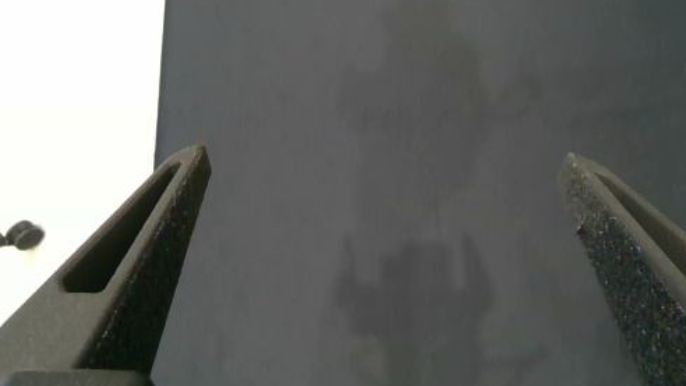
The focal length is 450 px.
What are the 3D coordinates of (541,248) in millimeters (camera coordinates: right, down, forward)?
(173, 48, 394)

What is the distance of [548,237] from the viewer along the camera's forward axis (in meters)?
0.394

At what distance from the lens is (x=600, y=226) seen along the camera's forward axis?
0.104 metres

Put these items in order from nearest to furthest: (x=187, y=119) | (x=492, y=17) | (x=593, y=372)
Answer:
(x=593, y=372), (x=492, y=17), (x=187, y=119)

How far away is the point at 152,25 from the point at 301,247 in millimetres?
294

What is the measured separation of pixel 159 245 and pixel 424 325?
353 millimetres

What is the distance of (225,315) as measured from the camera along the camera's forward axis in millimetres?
440

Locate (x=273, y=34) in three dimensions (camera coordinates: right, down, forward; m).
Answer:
(-0.070, -0.161, 0.451)

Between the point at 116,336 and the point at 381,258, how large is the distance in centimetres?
35.4

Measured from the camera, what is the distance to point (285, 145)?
44.1 cm

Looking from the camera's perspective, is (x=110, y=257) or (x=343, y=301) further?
(x=343, y=301)

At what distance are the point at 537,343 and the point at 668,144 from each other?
8.08 inches

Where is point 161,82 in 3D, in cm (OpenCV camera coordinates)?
(-19.1, -11.6, 47.0)

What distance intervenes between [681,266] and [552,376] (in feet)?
1.134

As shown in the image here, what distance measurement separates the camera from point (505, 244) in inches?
15.75

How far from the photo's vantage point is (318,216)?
1.414 feet

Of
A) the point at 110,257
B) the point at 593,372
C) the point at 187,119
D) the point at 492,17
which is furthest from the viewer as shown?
the point at 187,119

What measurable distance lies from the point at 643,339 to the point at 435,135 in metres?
0.339

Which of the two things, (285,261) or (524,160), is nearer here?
(524,160)

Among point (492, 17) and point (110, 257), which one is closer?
point (110, 257)

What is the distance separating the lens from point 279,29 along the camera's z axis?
0.451m

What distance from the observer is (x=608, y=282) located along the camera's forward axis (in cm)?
10.1

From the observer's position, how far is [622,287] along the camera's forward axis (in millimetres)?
95
